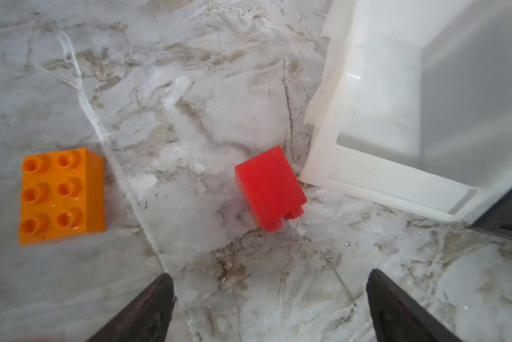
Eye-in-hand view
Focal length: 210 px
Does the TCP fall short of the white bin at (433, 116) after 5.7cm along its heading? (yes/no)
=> Yes
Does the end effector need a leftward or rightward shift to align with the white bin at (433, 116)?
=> That's right.
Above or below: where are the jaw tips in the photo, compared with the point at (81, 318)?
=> The jaw tips appear above the point at (81, 318) in the photo.
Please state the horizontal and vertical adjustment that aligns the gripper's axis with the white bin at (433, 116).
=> It's 14.6cm right and 4.4cm up.
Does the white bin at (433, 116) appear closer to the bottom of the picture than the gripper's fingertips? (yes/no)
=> No.
